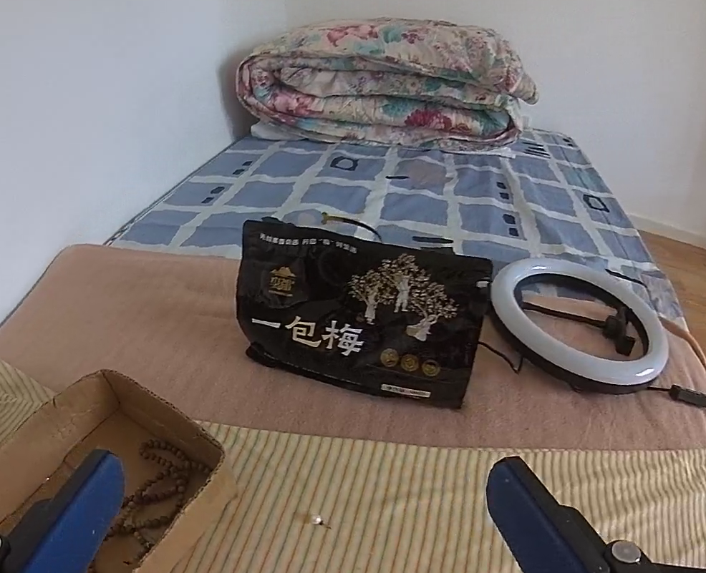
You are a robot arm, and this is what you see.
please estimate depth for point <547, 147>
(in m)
1.216m

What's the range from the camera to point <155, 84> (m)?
0.787m

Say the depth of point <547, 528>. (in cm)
7.4cm

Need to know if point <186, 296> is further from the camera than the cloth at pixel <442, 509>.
yes

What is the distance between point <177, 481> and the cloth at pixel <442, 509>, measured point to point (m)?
0.224m

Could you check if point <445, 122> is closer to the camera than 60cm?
no

